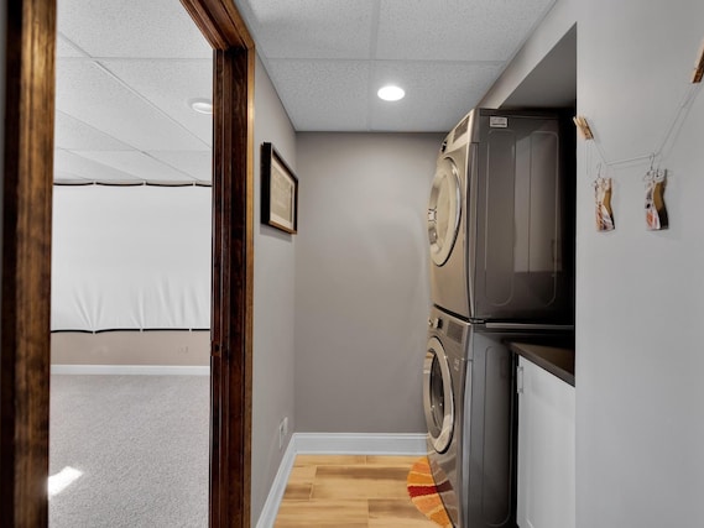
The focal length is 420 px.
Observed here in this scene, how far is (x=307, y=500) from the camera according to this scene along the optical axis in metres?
2.35

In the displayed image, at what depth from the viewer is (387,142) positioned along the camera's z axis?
2942 mm

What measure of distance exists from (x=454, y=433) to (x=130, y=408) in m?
2.91

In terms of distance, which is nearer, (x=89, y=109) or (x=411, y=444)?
(x=89, y=109)

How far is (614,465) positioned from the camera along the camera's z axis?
1.05 meters

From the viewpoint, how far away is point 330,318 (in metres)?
2.96

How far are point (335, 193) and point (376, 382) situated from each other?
1.35 meters

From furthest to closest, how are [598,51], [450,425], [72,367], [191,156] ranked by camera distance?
[72,367] > [191,156] > [450,425] > [598,51]

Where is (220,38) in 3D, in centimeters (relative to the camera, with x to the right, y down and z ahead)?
(-48, -82, 157)

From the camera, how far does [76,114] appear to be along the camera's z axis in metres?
2.50

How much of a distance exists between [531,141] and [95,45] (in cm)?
186

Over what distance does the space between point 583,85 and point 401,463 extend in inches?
95.9

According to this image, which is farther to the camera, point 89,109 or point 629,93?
point 89,109

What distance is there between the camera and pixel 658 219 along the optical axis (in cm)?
86

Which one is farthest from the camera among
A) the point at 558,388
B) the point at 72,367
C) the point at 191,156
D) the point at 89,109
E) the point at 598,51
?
the point at 72,367

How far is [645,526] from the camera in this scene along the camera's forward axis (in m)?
0.92

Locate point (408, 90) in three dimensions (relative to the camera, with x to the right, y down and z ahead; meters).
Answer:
(0.30, -0.92, 2.24)

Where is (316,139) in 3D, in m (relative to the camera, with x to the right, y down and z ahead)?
(-0.25, -0.87, 2.95)

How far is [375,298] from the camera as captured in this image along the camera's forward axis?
9.69 feet

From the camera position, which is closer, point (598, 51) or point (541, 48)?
point (598, 51)

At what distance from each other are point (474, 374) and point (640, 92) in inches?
51.7

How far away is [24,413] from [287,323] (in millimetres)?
2111

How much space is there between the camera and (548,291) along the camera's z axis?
1912 millimetres
